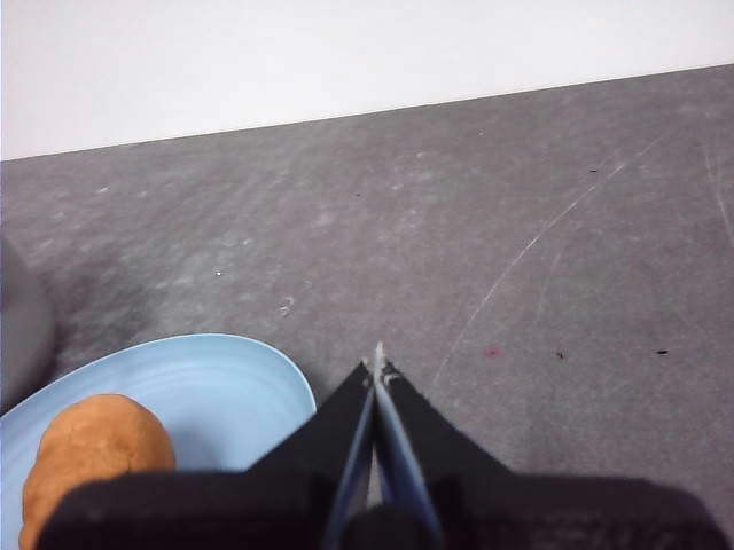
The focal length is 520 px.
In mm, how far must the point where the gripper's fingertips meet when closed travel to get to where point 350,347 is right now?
199

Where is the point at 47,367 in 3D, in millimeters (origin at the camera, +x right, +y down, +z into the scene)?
(-232, 67, 367)

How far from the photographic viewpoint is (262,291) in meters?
0.404

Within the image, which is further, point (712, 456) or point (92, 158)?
point (92, 158)

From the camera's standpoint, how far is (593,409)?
0.849ft

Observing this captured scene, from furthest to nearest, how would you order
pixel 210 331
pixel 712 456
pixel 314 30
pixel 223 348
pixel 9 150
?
pixel 9 150 > pixel 314 30 > pixel 210 331 > pixel 223 348 > pixel 712 456

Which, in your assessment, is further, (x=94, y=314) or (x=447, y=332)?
(x=94, y=314)

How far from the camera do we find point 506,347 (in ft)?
1.001

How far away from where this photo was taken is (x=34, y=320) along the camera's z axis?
13.45 inches

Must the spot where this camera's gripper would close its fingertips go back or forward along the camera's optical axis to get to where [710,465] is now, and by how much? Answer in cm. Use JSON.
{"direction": "forward", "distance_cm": 9.1}

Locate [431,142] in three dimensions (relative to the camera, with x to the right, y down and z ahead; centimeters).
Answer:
(6.5, -15.4, 60.7)

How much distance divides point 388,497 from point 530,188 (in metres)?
0.402

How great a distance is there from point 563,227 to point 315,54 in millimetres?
487

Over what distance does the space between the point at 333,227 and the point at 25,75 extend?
0.676 m

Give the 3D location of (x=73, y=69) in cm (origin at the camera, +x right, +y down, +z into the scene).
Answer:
(-46.6, -31.5, 80.0)

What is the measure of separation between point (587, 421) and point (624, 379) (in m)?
0.035

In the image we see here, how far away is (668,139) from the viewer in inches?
19.63

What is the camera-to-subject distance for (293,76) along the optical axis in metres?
0.754

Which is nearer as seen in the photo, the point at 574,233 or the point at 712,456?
the point at 712,456

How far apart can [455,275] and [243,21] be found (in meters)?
0.553

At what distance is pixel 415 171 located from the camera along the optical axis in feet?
1.791

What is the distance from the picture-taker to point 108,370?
1.060ft

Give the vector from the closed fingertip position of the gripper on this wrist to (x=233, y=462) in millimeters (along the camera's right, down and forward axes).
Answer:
(-74, 73, 136)

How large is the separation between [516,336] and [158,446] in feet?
0.665

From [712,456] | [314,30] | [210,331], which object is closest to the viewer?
[712,456]

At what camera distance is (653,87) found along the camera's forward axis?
2.068ft

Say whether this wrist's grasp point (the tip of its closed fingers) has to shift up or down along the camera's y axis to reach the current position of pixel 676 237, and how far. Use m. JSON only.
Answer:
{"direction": "up", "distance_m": 0.051}
